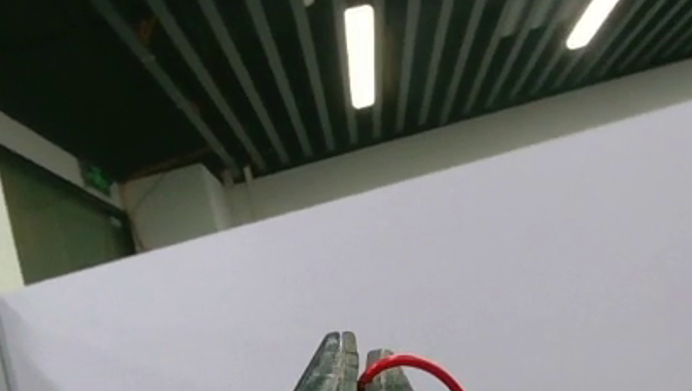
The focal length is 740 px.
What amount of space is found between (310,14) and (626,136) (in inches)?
91.04

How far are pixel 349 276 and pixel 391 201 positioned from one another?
0.09 m

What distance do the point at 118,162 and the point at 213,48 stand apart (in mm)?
1024

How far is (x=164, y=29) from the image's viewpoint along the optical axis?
8.731ft

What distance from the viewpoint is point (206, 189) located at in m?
3.82

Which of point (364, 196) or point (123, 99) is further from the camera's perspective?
point (123, 99)

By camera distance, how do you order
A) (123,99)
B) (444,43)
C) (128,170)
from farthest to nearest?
(128,170) > (444,43) > (123,99)

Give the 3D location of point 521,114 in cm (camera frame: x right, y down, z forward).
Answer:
(100.8, -45.6, 425.4)

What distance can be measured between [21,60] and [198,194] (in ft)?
4.26

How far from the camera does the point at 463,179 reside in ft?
2.42

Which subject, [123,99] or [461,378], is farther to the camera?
[123,99]

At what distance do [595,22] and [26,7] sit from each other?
2.37 meters

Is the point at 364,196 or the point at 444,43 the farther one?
the point at 444,43

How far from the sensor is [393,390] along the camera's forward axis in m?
0.11

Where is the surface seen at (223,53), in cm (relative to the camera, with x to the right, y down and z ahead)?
(-48.1, -55.3, 298.1)

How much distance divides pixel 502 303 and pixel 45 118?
278.7 cm

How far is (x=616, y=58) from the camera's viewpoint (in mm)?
3931

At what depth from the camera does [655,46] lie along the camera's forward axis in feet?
12.79

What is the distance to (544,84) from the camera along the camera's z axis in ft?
13.29

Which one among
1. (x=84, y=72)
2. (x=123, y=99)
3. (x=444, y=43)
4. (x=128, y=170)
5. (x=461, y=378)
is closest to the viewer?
(x=461, y=378)

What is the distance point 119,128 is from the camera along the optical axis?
3.33m

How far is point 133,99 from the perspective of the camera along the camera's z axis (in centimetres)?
311.8

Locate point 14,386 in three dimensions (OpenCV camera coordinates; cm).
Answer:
(-33.0, 19.1, 72.2)
